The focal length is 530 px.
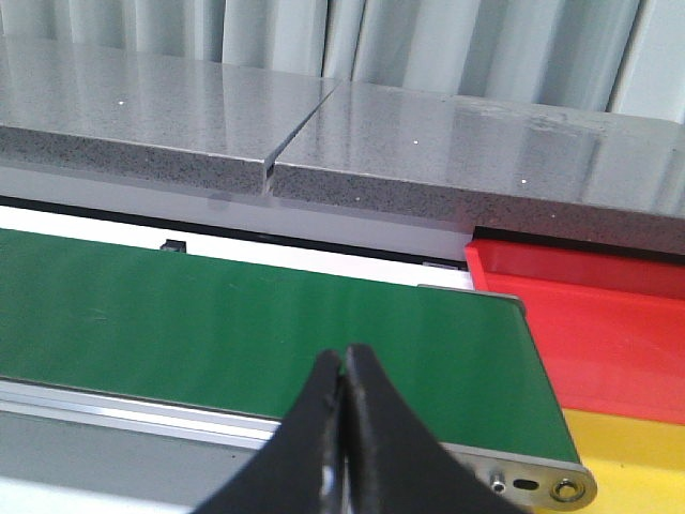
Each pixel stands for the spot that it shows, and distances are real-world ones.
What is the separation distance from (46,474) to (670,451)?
379 mm

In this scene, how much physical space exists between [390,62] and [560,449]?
1.029 m

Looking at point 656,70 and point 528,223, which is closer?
point 528,223

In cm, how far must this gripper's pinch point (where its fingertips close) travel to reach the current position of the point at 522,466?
17.4

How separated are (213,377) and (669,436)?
0.951 feet

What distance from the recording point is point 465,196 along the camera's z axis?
52.6cm

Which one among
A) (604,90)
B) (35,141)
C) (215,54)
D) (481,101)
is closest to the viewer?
(35,141)

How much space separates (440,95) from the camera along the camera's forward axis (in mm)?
1047

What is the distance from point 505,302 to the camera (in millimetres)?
381

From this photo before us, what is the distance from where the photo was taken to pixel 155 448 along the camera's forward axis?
0.273 m

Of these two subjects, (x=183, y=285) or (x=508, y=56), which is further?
(x=508, y=56)

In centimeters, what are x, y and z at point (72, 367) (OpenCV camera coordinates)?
(-13.9, 6.4, 27.6)

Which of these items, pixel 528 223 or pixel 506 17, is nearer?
pixel 528 223

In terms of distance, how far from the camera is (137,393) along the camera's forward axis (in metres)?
0.266

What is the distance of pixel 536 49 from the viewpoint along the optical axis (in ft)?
3.661

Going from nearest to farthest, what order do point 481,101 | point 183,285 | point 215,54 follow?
point 183,285 < point 481,101 < point 215,54

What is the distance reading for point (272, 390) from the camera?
0.276m

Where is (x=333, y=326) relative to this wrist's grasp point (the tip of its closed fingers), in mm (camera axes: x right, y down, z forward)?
(-6, 20, 217)

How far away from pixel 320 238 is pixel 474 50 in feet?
2.512

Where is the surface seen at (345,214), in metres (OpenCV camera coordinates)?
(0.007, -0.032, 0.566)

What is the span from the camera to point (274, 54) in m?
1.155

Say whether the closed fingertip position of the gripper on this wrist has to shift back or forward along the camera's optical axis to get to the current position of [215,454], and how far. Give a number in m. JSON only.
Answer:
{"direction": "forward", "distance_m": 0.155}

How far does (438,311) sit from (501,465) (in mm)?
125

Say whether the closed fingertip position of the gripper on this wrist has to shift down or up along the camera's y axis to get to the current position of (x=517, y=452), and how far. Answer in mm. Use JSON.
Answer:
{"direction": "down", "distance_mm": 68}

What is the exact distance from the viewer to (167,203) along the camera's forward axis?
0.583m

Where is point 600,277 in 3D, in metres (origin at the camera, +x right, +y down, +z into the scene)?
(0.272, 0.034, 0.552)

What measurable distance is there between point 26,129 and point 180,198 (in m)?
0.169
